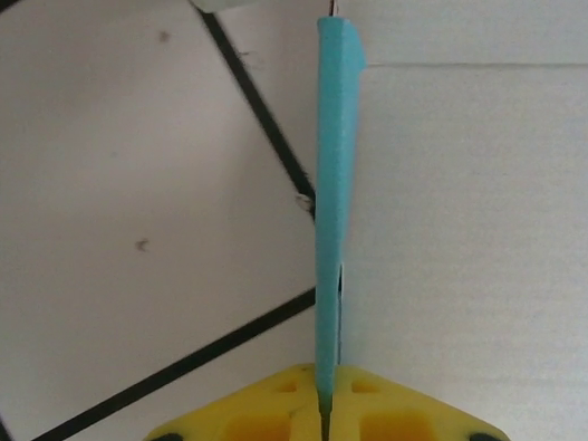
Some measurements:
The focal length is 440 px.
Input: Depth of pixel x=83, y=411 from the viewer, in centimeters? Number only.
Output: 11.3
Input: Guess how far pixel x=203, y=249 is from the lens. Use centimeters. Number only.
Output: 10.8
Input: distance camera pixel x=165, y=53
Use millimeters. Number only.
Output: 107
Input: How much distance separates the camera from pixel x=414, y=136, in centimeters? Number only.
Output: 9.9
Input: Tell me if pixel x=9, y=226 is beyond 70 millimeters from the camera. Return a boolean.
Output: true
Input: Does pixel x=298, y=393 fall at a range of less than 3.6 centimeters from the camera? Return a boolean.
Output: false
